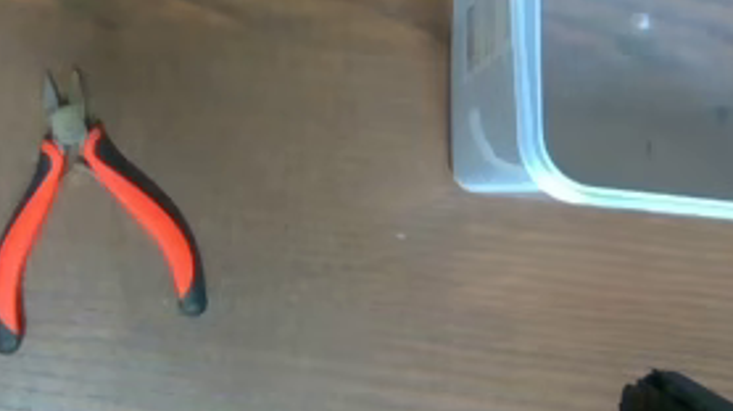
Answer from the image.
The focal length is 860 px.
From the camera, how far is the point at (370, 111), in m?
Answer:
0.363 m
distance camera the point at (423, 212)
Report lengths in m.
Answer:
0.366 m
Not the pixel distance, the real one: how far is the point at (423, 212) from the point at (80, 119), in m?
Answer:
0.145 m
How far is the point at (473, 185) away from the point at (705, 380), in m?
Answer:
0.129 m
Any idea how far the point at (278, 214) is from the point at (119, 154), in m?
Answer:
0.069 m
